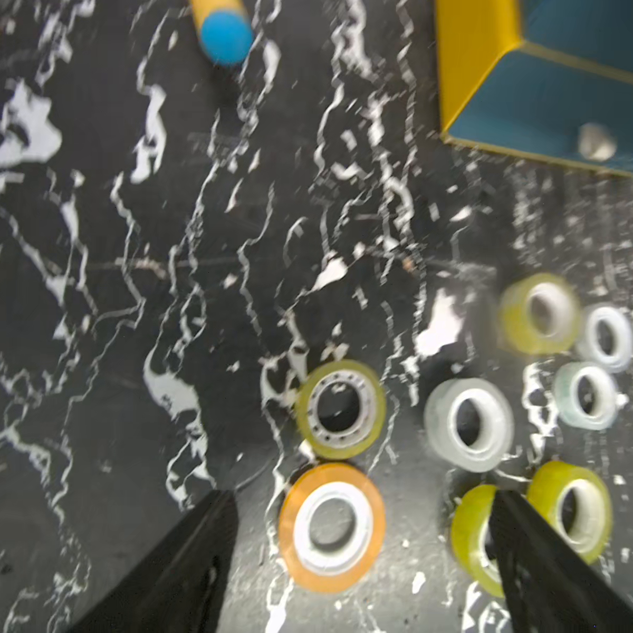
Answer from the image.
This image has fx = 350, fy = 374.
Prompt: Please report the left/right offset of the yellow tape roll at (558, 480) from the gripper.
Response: 11.5 cm to the right

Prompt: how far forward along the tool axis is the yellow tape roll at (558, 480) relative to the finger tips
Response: 8.3 cm

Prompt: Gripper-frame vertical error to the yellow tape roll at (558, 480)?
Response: 9.3 cm down

